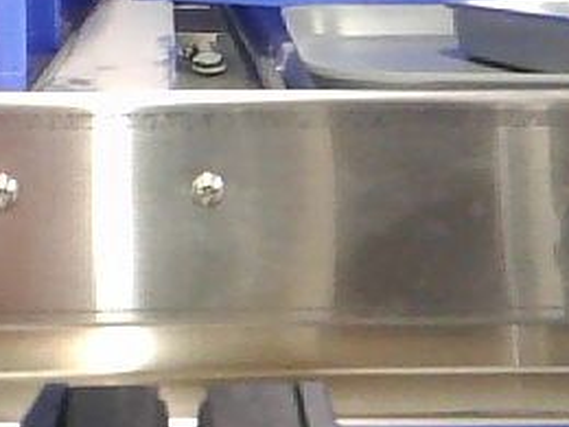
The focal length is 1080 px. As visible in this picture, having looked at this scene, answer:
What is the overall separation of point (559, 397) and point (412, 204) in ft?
0.23

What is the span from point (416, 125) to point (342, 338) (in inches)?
2.51

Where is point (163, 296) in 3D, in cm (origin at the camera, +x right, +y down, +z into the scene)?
(-3.4, 2.3, 30.5)

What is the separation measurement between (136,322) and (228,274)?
0.03 metres

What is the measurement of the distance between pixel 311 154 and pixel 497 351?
0.08m

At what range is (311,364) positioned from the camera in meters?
0.31

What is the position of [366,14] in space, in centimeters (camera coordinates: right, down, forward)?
(4.0, -9.6, 52.3)

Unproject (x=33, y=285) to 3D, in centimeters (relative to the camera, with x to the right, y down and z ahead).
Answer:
(-7.0, 2.0, 30.1)

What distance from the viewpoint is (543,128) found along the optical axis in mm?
306

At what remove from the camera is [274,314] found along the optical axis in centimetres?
30.9

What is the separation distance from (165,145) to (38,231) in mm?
43

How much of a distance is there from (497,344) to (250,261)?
0.07 metres

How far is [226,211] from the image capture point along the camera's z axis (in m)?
0.30

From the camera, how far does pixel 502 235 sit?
12.33 inches

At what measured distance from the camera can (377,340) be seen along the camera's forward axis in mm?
315

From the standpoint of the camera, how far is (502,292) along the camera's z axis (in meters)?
0.32

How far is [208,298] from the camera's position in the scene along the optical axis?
0.31 meters

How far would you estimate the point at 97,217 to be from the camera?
299 millimetres
